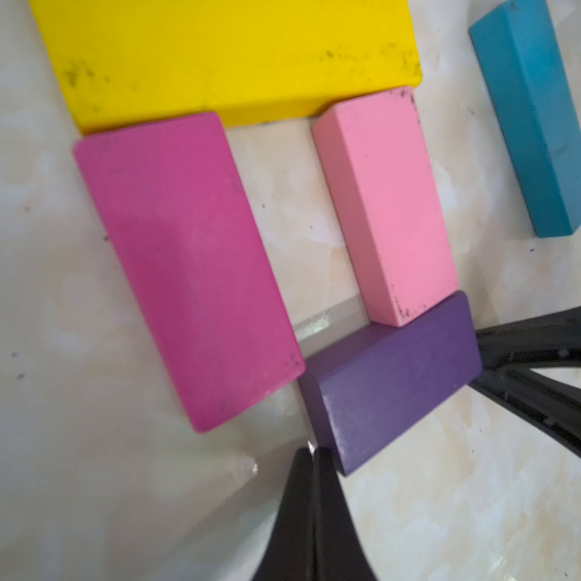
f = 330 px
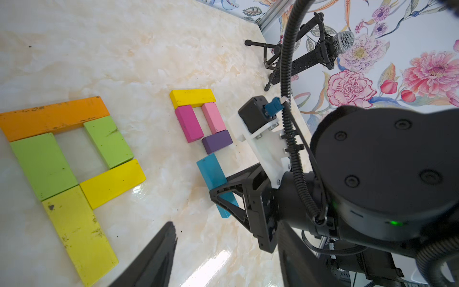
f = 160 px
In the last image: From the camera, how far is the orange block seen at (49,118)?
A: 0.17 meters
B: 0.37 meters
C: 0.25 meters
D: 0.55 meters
A: 0.17 meters
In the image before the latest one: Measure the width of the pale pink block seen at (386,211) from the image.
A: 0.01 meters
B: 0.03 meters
B: 0.03 meters
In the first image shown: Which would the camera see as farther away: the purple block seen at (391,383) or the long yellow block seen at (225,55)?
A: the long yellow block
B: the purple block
B: the purple block
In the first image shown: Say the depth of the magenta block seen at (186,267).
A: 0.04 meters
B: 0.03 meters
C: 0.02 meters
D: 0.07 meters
D: 0.07 meters
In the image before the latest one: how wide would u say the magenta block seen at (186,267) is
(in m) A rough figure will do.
0.03 meters.
